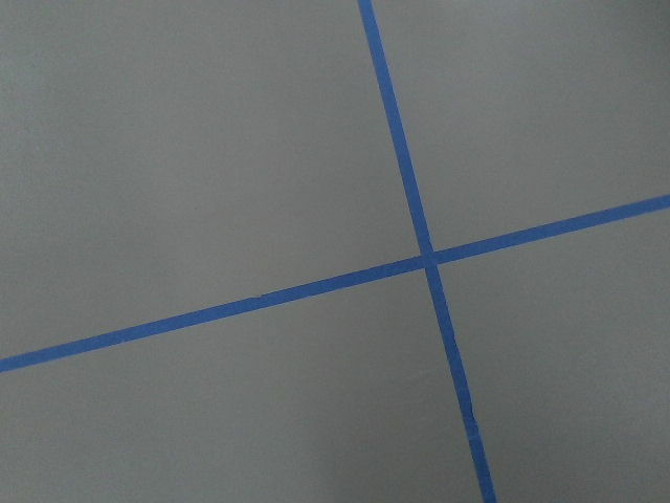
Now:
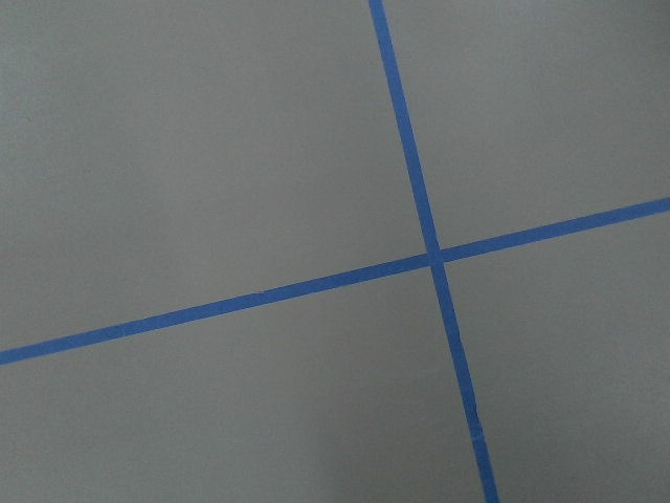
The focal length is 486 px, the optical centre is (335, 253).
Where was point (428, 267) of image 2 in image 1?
[422, 269]
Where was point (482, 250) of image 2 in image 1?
[475, 252]
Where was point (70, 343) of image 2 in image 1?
[70, 349]
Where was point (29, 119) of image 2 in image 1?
[27, 130]
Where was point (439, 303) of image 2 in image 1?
[433, 305]
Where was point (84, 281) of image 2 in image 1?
[83, 288]
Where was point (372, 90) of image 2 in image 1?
[364, 96]
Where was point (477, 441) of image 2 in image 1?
[474, 441]
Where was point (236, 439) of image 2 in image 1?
[234, 442]
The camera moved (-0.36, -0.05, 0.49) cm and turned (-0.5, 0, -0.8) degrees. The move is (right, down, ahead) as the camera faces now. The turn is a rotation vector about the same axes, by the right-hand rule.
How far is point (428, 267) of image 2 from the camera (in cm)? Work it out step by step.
In image 1: (422, 269)
Lens distortion: small
With the camera's turn undone = (422, 269) rotated by (0.5, 0, 0.8) degrees = (422, 266)
Shift in x = 422 − 428 = -6 px, too small to triangulate
Estimated depth ≈ 36.4 cm
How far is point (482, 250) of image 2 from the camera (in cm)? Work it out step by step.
In image 1: (475, 252)
Lens distortion: small
With the camera's turn undone = (475, 252) rotated by (0.5, 0, 0.8) degrees = (475, 250)
Shift in x = 475 − 482 = -7 px, too small to triangulate
Estimated depth ≈ 36.3 cm
